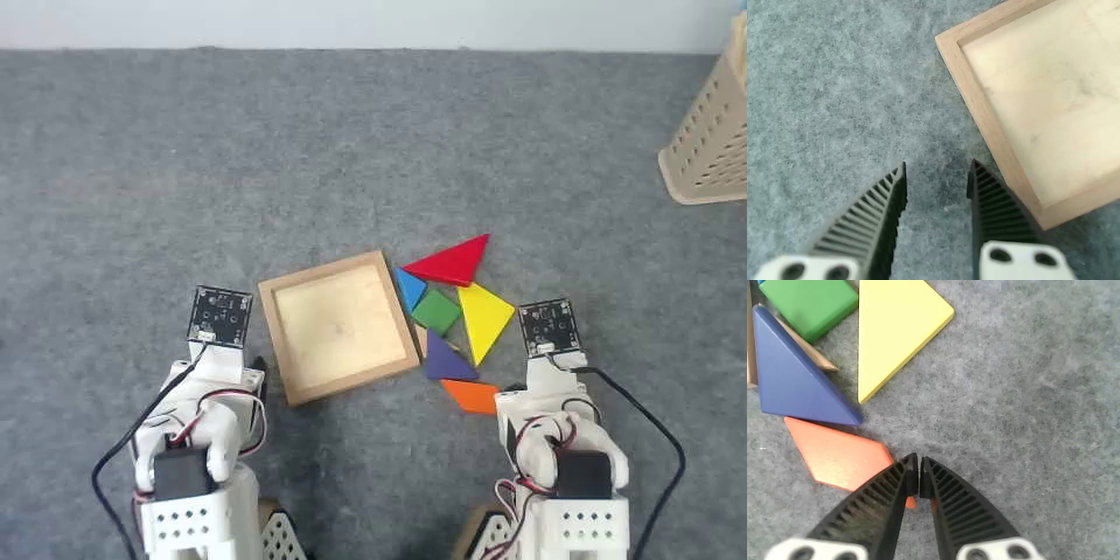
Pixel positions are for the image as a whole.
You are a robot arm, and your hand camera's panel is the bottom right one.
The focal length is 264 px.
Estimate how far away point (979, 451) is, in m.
0.142
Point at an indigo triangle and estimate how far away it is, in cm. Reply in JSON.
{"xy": [793, 379], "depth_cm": 12.9}
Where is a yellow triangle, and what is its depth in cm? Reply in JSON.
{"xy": [893, 332], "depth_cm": 14.1}
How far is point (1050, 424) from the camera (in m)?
0.144
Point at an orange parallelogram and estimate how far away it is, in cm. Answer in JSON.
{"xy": [840, 458], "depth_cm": 13.3}
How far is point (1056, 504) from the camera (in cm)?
14.2
